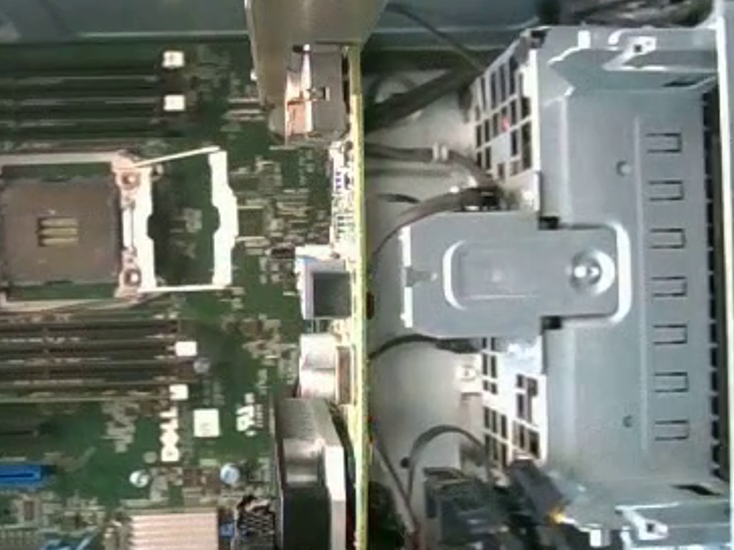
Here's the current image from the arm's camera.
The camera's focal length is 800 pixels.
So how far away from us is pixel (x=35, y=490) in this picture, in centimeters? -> Approx. 36.7 centimeters.
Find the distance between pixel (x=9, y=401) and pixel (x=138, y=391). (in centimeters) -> Approx. 6.1 centimeters.
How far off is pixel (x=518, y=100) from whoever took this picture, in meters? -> Approx. 0.343 meters.
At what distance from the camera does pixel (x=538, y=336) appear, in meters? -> Approx. 0.322 meters.
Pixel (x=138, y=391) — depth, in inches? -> Approx. 14.7 inches.
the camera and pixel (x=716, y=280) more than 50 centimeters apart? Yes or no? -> No.
